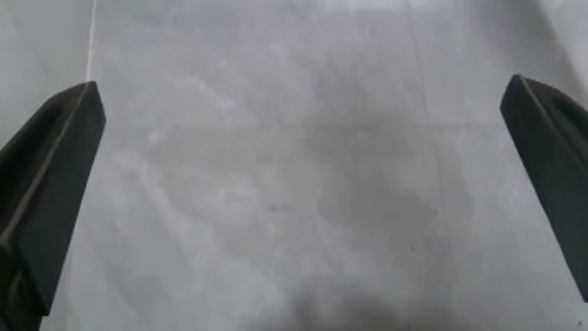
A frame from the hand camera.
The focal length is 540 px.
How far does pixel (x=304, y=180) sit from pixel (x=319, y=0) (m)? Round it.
0.32 m.
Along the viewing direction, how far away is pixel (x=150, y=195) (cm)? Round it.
76 cm.
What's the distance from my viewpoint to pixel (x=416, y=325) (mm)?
756 mm.
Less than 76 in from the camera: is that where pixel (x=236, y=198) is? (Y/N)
Y.
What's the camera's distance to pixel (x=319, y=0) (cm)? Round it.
91 cm.
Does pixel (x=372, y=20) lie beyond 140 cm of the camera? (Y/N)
N.
